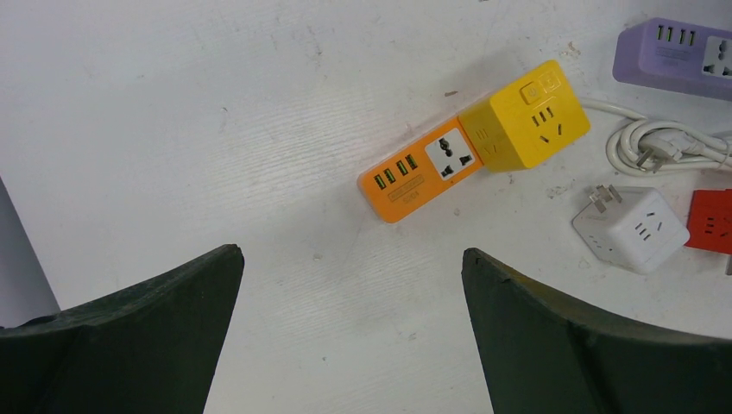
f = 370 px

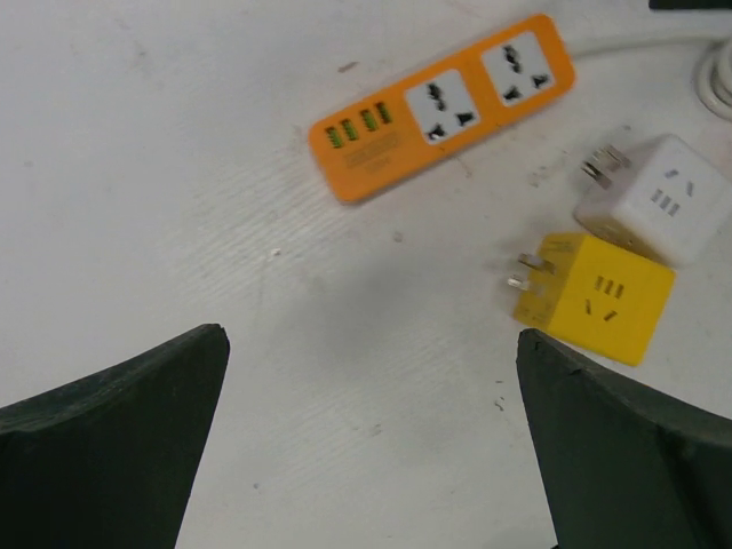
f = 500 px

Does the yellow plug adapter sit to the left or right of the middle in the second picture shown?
right
